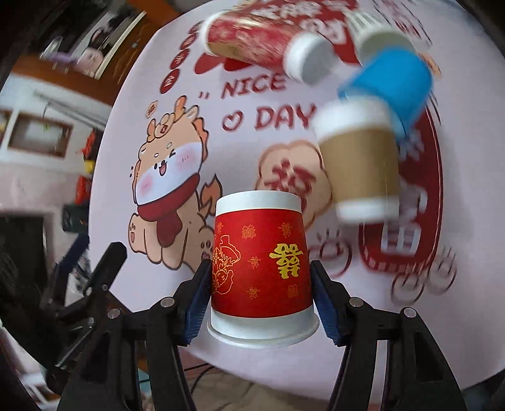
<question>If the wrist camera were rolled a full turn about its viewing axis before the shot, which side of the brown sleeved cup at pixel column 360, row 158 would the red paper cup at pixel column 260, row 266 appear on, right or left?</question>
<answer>left</answer>
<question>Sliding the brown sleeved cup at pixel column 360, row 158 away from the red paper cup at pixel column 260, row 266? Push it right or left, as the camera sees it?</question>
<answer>right</answer>
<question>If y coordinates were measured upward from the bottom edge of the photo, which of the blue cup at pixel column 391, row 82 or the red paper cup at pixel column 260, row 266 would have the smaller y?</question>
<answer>the red paper cup</answer>
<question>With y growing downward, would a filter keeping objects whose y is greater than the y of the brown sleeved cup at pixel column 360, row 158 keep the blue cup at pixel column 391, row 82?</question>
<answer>no</answer>
